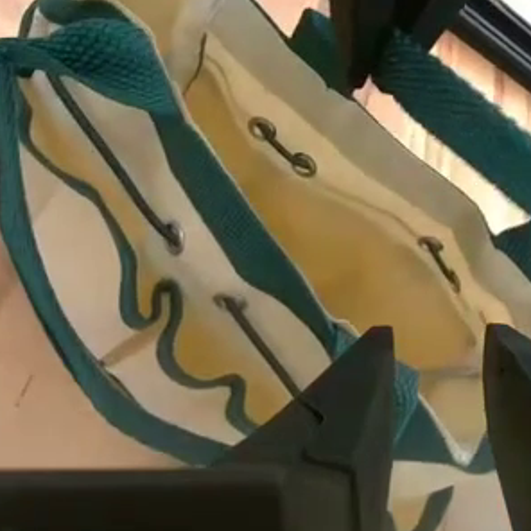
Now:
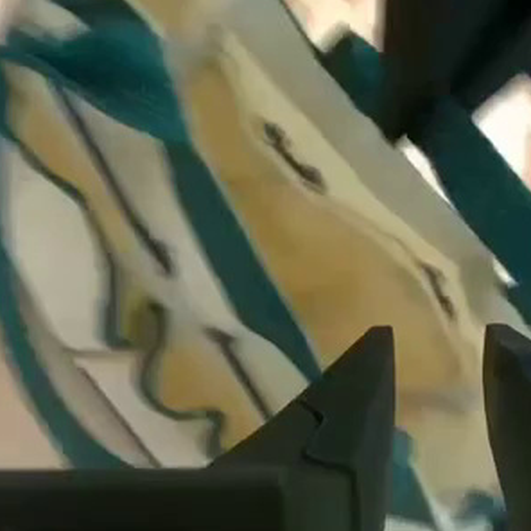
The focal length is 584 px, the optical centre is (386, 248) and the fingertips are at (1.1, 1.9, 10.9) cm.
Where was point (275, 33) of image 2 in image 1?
[250, 30]
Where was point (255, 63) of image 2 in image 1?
[239, 64]
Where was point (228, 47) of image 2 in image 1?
[214, 54]
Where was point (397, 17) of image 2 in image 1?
out of view
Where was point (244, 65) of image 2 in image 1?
[231, 68]
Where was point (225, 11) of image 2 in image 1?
[207, 23]
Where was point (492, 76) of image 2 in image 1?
[438, 11]
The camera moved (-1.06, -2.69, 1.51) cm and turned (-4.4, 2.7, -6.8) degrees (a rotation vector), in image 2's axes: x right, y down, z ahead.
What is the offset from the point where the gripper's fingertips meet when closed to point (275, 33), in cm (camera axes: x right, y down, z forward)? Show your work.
In image 1: (250, 30)
Lens distortion: small
Without the rotation = (250, 30) rotated by (4.4, -2.7, 6.8) degrees = (246, -43)
Disparity in y = -43 − 33 = -76 px
Pixels from centre = -43 − 248 = -291 px
Depth = (focal length × move down − pixels from centre × move ahead) ÷ disparity = (584 × (-2.69) − (-291) × 1.51) ÷ (-76) = (-1570.96 − (-439.41)) ÷ (-76) = -1131.55 ÷ (-76) = 14.9 cm
Right of the camera = (x − centre x) × depth ÷ focal length = (275 − 386) × 14.9 ÷ 584 = -2.8 cm
Down from the camera = (y − centre y) × depth ÷ focal length = (33 − 248) × 14.9 ÷ 584 = -5.5 cm
From the fingertips = (right, down, depth) − fingertips = (-2.8, -5.5, 14.9) − (1.1, 1.9, 10.9) = (-3.9, -7.4, 4.0) cm
If I closed now, would that point be between the fingertips? no
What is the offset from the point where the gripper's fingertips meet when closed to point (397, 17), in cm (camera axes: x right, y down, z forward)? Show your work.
In image 1: out of view, so can't triangulate
Depth by eye ≈ 10.8 cm
Right of the camera = (x − centre x) × depth ÷ focal length = (397 − 386) × 10.8 ÷ 584 = 0.2 cm
Down from the camera = (y − centre y) × depth ÷ focal length = (17 − 248) × 10.8 ÷ 584 = -4.3 cm
From the fingertips = (right, down, depth) − fingertips = (0.2, -4.3, 10.8) − (1.1, 1.9, 10.9) = (-0.9, -6.2, -0.1) cm
If I closed now, would that point be between the fingertips? no
